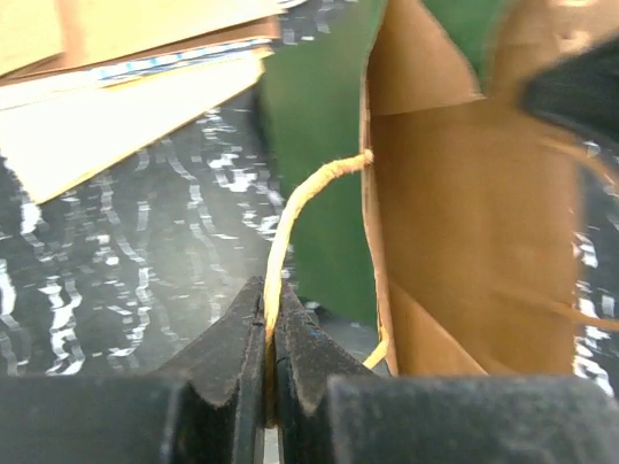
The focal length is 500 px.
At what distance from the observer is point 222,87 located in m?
0.482

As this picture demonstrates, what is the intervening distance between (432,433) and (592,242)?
559mm

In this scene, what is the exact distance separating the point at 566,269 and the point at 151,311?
330mm

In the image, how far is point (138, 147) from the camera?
45.6 centimetres

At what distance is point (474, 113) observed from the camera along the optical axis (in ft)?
0.737

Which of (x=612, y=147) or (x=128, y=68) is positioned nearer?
(x=612, y=147)

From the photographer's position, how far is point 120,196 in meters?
0.447

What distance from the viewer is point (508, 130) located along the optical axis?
8.52 inches

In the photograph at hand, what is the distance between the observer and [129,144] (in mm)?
454

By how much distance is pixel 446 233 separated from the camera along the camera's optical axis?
0.252 metres

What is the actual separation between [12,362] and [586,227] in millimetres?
556

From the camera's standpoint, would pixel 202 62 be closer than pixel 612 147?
No

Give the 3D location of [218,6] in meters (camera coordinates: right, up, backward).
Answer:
(-0.083, 0.206, -0.447)

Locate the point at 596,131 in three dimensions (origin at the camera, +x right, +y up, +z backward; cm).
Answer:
(10.1, 3.5, -18.1)

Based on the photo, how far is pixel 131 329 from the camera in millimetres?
423

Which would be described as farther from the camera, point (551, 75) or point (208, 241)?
point (208, 241)

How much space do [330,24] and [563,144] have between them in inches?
14.87
